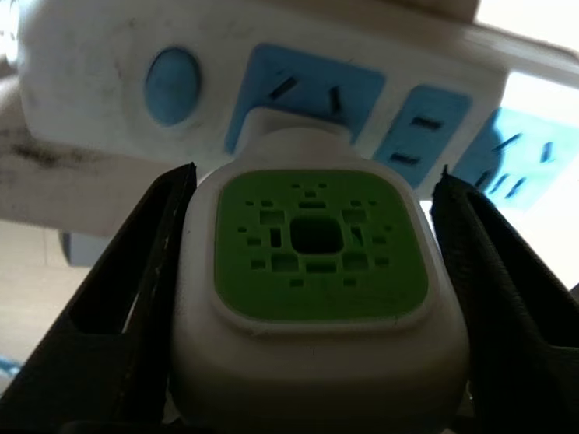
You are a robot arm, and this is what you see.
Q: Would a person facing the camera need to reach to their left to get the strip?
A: no
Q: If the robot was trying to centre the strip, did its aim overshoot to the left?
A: no
